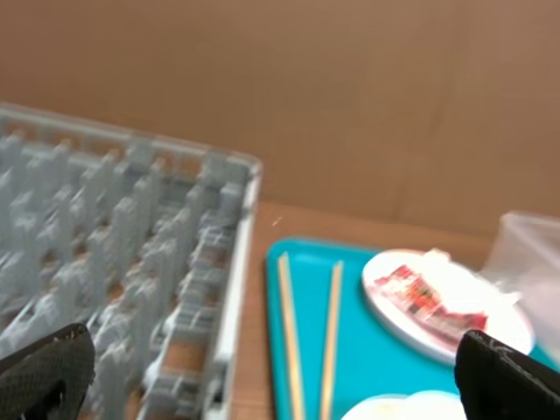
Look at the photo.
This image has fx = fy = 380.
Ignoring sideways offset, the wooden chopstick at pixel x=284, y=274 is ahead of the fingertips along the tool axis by 292 millimeters.
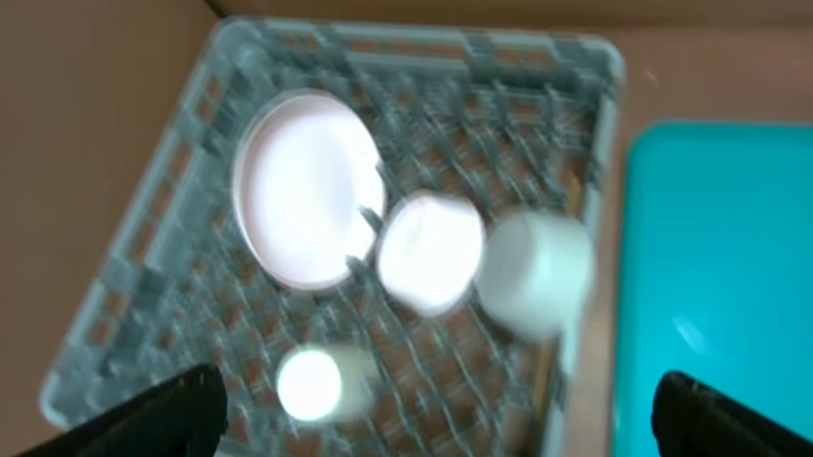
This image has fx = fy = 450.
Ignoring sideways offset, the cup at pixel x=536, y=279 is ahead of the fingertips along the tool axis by 229 millimeters.
